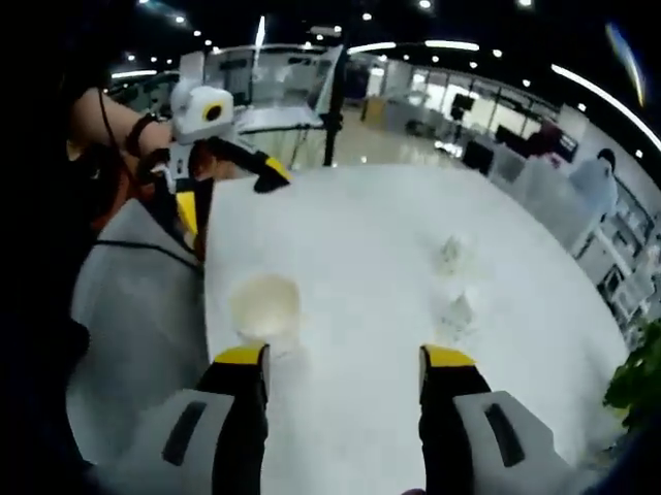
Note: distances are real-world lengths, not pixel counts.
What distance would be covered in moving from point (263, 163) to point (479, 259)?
47.3 cm

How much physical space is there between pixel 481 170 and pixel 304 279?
4.348 metres

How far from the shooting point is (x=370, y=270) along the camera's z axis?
14.52 inches

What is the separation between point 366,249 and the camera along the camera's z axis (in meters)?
0.408

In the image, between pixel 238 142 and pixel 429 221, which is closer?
pixel 238 142

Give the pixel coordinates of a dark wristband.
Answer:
[134, 130]

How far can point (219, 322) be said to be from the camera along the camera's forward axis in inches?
10.28

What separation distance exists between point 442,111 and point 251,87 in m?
4.770

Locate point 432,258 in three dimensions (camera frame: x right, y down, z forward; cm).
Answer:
(18.0, 1.4, 41.2)

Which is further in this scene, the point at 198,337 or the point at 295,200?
the point at 295,200

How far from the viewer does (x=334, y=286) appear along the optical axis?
1.106 ft

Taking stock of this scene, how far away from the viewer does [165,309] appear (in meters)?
0.225

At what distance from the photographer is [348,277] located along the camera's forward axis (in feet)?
1.158

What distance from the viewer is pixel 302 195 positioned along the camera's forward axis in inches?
20.47

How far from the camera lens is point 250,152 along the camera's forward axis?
0.260 m

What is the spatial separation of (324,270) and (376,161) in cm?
323.8

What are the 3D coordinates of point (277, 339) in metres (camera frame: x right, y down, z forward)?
(-0.058, 0.080, 0.180)

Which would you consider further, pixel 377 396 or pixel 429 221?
pixel 429 221
